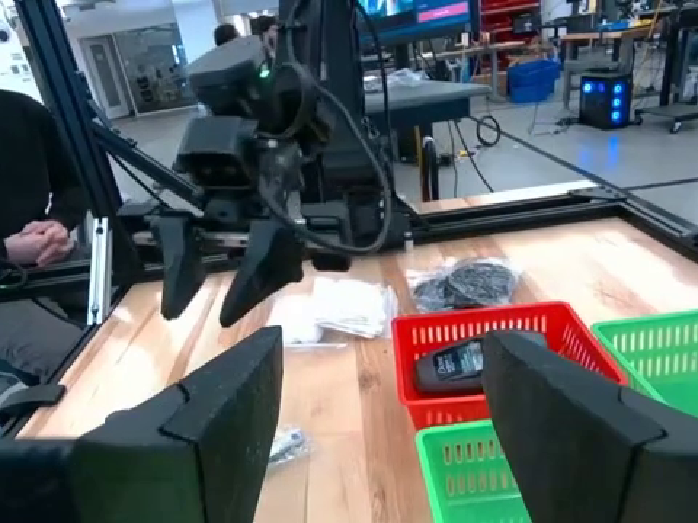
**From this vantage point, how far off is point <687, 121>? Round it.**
438 cm.

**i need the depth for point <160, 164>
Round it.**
64 cm.

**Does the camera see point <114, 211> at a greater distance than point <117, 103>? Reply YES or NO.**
NO.

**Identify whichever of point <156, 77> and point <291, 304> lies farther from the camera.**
Point <156, 77>.

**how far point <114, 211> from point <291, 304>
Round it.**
31 cm.

